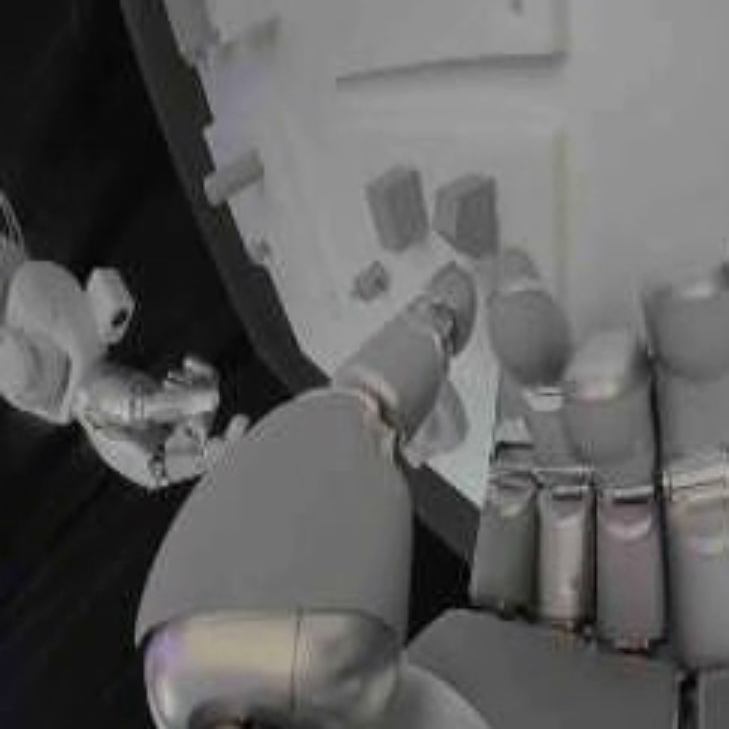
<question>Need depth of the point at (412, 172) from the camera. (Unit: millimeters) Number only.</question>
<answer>142</answer>
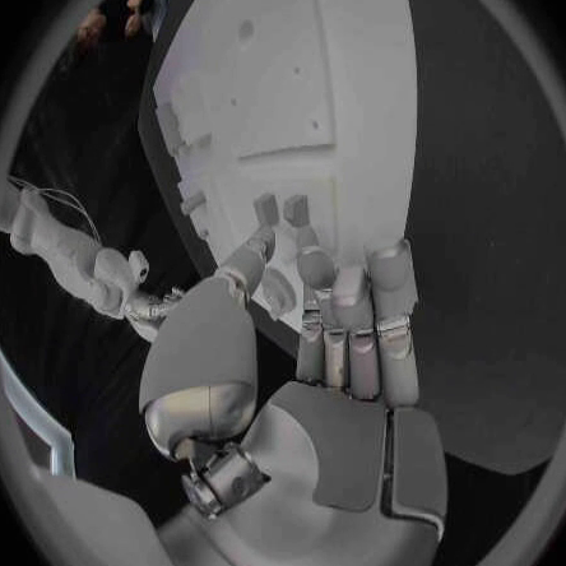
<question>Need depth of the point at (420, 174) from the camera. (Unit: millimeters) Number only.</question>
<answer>72</answer>
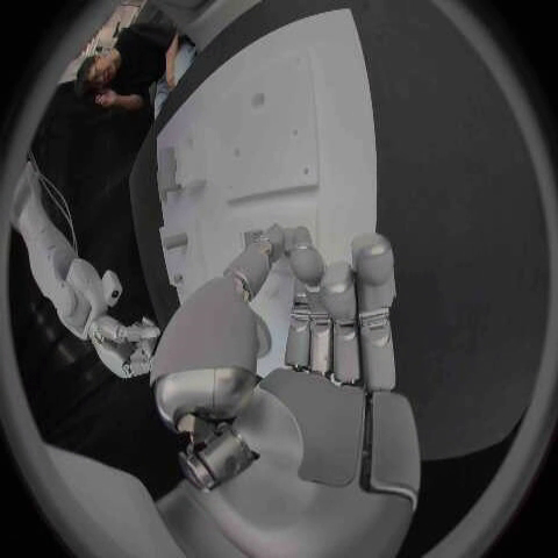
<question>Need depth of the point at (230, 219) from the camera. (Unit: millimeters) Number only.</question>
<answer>181</answer>
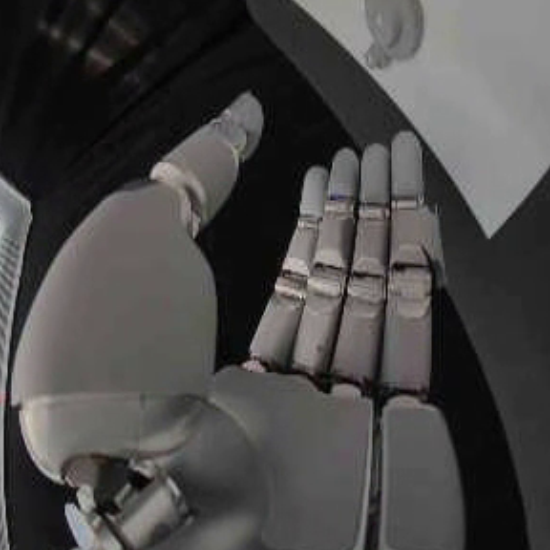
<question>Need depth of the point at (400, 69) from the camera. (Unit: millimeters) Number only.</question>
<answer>194</answer>
